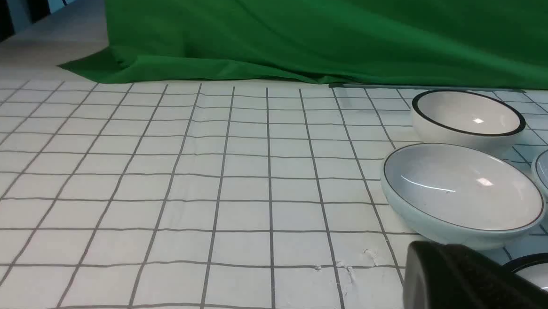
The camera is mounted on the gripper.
which of the point at column 195, row 97 and the point at column 288, row 197 does the camera see from farther away
Tell me briefly. Answer: Probably the point at column 195, row 97.
Would you say the point at column 513, row 252 sits under 20 cm away from the camera? (Y/N) Answer: N
How distant is the point at column 374, row 92 from the point at column 195, row 97? Tell me briefly. Answer: 24.8 cm
How far away from the viewer does the point at column 133, row 48 sit? Tell me briefly. Answer: 60.9 cm or so.
Say the depth of the point at column 374, row 92. Tell me briefly. Answer: 59.9 cm, roughly.
Report the depth value at the point at column 505, row 72. Tell me briefly. Answer: Somewhere near 62.4 cm.
What's the z-distance of the point at column 340, row 45 from the camera? Tell me briefly. Answer: About 61.1 cm from the camera.
